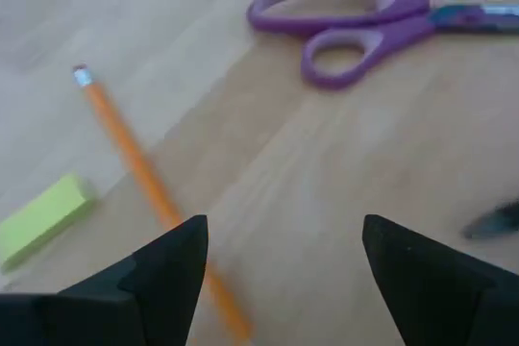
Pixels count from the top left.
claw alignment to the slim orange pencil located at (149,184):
Left: 63 mm / up: 1 mm.
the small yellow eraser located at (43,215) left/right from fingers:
Left: 112 mm.
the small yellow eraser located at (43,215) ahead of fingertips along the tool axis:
33 mm.
